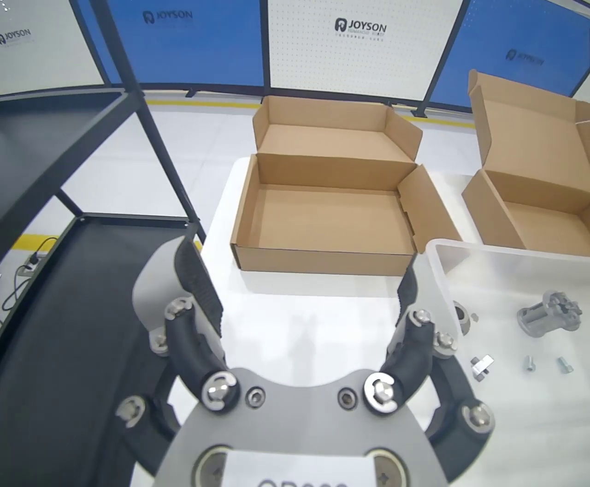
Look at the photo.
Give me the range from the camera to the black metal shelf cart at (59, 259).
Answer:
Approx. 57.2 centimeters.
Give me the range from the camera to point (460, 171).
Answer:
Approx. 152.6 centimeters.
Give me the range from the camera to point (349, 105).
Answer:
Approx. 54.7 centimeters.
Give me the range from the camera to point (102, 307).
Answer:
Approx. 50.2 centimeters.
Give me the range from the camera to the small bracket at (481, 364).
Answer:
Approx. 26.5 centimeters.
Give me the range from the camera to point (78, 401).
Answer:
Approx. 38.5 centimeters.
